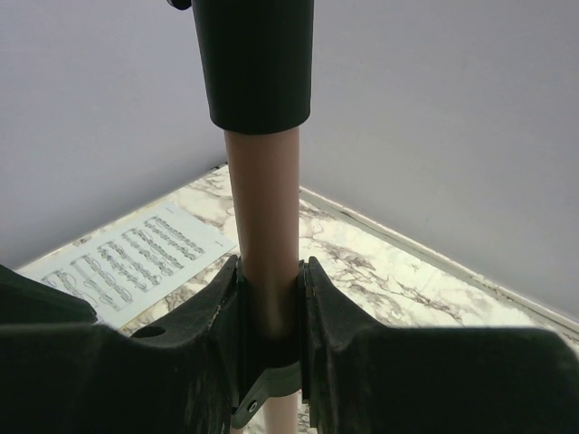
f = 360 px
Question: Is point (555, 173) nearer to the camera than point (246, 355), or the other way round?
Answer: point (246, 355)

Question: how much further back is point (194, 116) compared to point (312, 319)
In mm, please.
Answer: 686 millimeters

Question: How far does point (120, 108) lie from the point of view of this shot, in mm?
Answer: 645 millimeters

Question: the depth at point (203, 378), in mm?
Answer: 67 millimeters

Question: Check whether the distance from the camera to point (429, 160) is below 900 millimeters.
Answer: yes

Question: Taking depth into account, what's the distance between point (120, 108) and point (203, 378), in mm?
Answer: 692 millimeters

